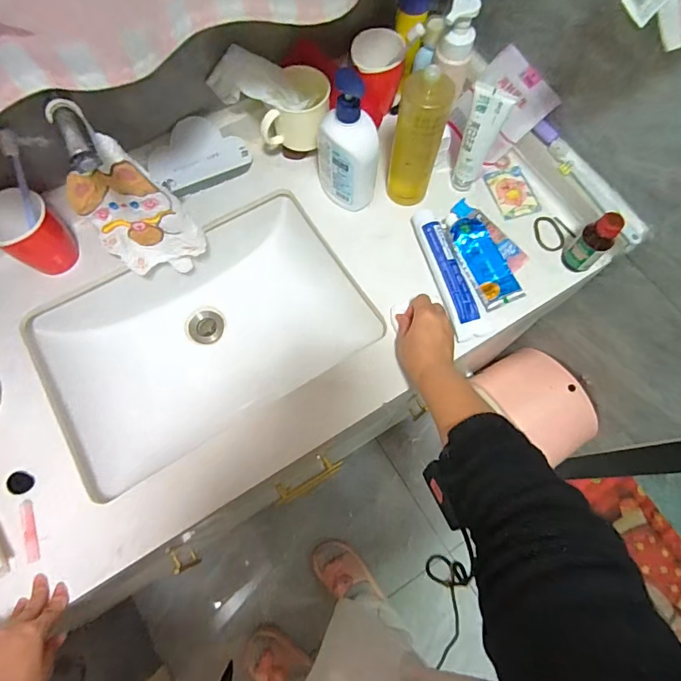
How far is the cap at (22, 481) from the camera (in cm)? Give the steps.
Opposite edges: (6, 482), (35, 482)
Actual size: about 3.5 cm
Apparent size = 35 - 6 = 29 px
Focal length: about 440 px
Distance = focal length * actual size / apparent size = 440 * 3.5 / 29 = 53.1 cm
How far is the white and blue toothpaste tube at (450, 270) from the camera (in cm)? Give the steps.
Opposite edges: (424, 209), (476, 337)
Actual size: about 19.5 cm
Apparent size = sqrt((476 - 424)^2 + (337 - 209)^2) = 138 px
Distance = focal length * actual size / apparent size = 440 * 19.5 / 138 = 62.2 cm
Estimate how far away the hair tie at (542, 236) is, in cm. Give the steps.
Opposite edges: (549, 216), (549, 252)
Actual size: about 5.3 cm
Apparent size = 252 - 216 = 36 px
Distance = focal length * actual size / apparent size = 440 * 5.3 / 36 = 64.8 cm
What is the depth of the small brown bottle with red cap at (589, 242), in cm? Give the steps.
Opposite edges: (564, 266), (622, 216)
Actual size: about 10.4 cm
Apparent size = sqrt((622 - 564)^2 + (266 - 216)^2) = 77 px
Distance = focal length * actual size / apparent size = 440 * 10.4 / 77 = 59.4 cm
